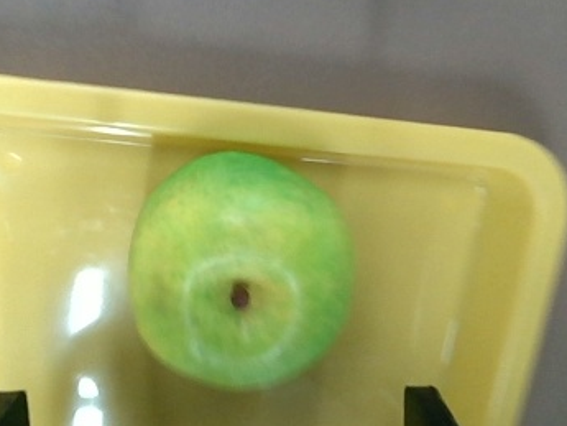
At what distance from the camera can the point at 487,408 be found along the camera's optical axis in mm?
294

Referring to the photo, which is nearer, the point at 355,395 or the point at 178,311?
the point at 178,311

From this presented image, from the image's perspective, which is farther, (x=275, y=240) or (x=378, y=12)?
(x=378, y=12)

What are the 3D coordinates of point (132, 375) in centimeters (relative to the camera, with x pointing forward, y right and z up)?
(28.3, -6.7, -7.1)

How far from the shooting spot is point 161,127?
224 mm

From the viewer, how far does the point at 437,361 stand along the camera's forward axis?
0.31 m

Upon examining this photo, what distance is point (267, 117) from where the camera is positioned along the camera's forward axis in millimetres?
229

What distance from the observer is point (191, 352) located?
0.696 feet

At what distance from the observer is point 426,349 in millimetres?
305

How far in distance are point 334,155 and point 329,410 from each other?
127 millimetres

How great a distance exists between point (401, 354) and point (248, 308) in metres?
0.12

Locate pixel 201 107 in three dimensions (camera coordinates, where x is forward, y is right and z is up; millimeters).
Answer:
(223, -29, 37)

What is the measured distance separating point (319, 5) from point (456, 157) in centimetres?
8.0

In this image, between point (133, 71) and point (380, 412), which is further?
point (380, 412)

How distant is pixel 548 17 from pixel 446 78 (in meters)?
0.05

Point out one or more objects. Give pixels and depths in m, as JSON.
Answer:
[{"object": "apple", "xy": [242, 291], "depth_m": 0.208}]

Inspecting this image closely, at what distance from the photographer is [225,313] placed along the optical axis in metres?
0.21

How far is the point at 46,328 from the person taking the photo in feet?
0.88
